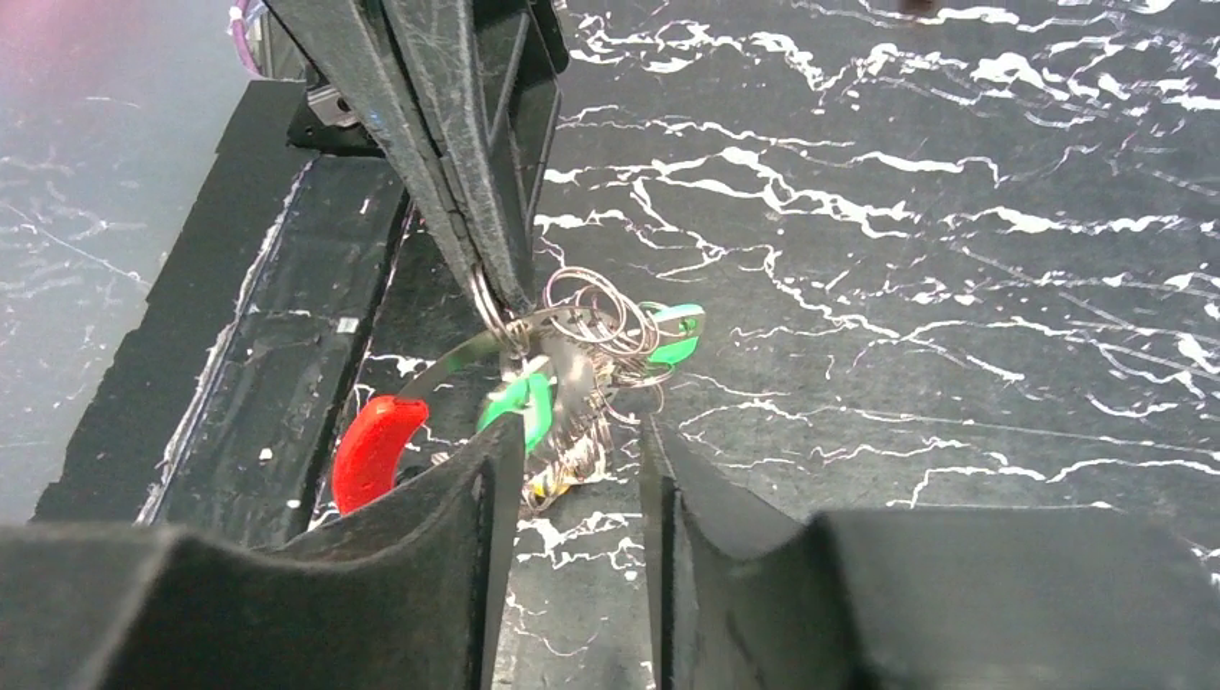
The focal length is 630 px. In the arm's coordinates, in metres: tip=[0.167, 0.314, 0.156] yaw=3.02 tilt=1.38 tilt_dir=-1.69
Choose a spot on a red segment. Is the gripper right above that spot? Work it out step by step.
Red segment: pixel (387, 423)
Where the gripper would land: (593, 546)
Error right in the image ≈ -0.048 m
Error up in the image ≈ 0.003 m
Image right, in the arm's axes = (cos(yaw), sin(yaw)) = (cos(3.02), sin(3.02)) = (-0.993, 0.121)
Image up, in the arm's axes = (-sin(yaw), cos(yaw)) = (-0.121, -0.993)
Move = error right · image right + error up · image up = -0.048 · (-0.993, 0.121) + 0.003 · (-0.121, -0.993) = (0.047, -0.009) m
New position = tip + move = (0.167, 0.314) + (0.047, -0.009) = (0.214, 0.305) m
Length of the move = √(0.047² + (-0.009)²) = 0.048 m
Lined up (within 0.02 m)? 0.048 ≥ 0.02, so no
